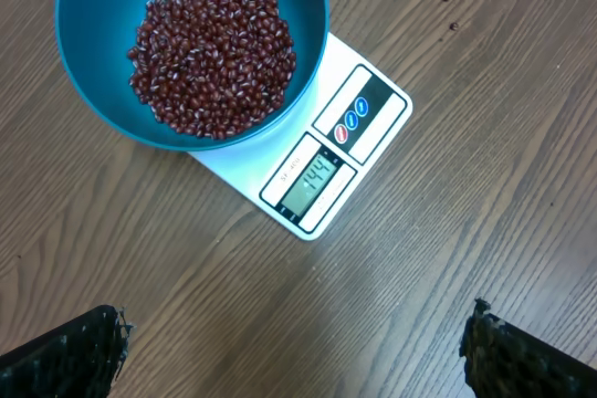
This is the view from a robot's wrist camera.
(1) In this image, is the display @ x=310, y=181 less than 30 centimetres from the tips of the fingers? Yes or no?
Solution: Yes
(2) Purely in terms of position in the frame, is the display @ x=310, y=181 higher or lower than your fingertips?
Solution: Higher
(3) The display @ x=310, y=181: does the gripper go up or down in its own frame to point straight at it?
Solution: Down
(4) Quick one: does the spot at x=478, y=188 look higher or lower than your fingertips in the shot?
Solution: Higher
